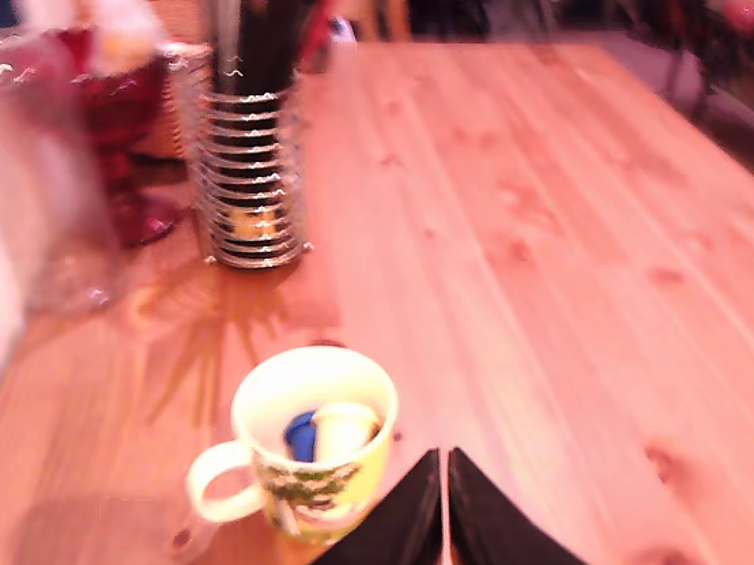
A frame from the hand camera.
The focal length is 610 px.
Query: The blue coffee capsule @ column 300, row 436 needs to end up where the cream-yellow coffee cup @ column 319, row 503 is; how far left/right, up/down and forward/back should it go by the camera's axes?
Options: 17 mm right / 26 mm up / 40 mm back | 17 mm right / 26 mm down / 40 mm back
Result: 17 mm right / 26 mm down / 40 mm back
Query: Is the cream-yellow coffee cup narrow enough for fingers limited to a 180 mm opening?
Options: No | Yes
Result: Yes
